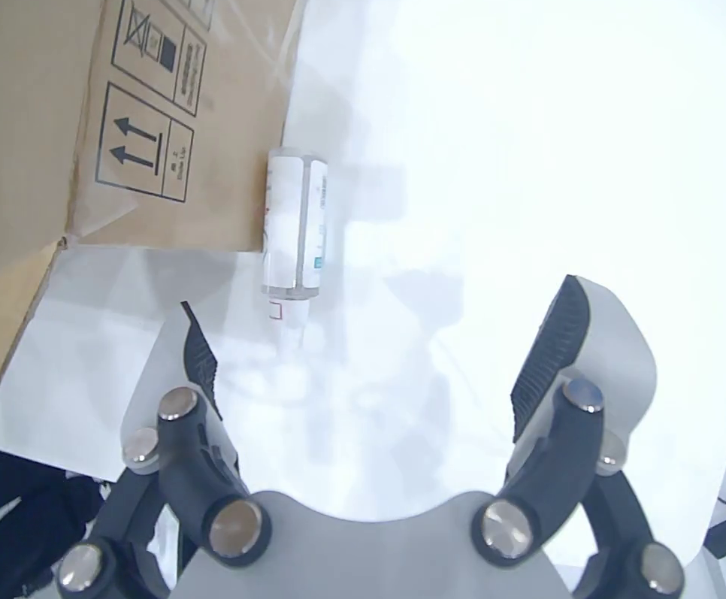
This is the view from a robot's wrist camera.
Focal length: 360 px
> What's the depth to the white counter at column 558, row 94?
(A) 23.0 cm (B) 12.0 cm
A
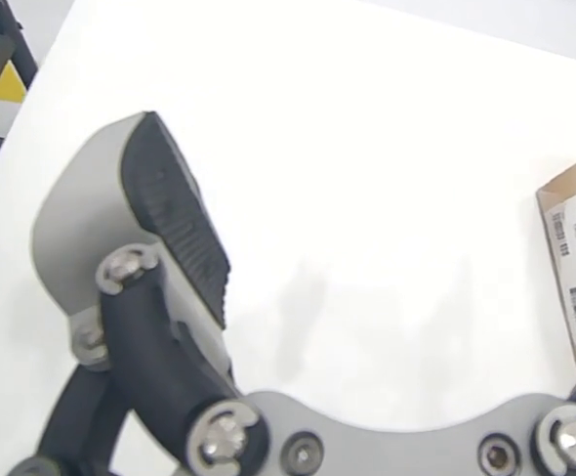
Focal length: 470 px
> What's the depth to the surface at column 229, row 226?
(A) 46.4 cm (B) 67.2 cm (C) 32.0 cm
C
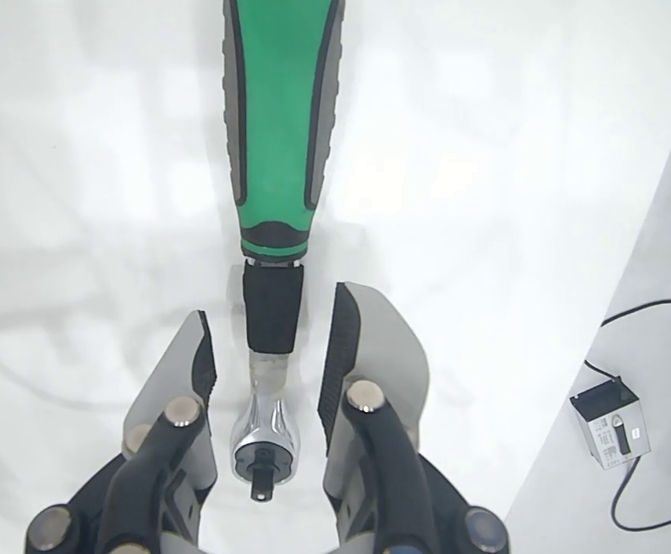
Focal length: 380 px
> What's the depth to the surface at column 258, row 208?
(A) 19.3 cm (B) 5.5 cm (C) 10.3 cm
C
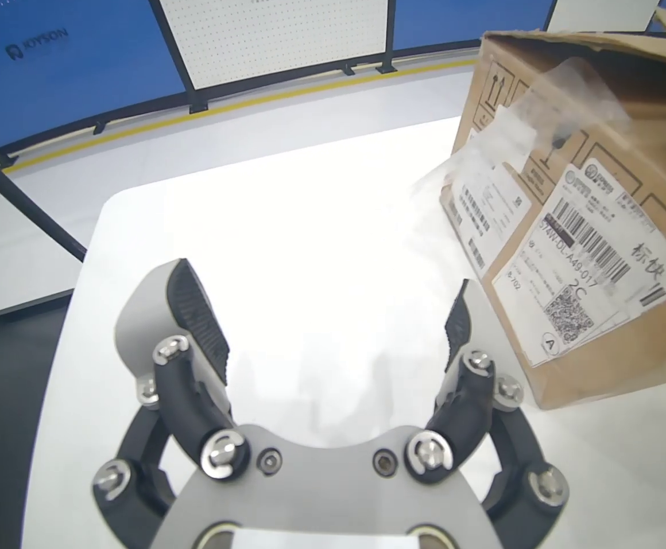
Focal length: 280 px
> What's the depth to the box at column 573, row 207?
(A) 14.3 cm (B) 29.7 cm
A
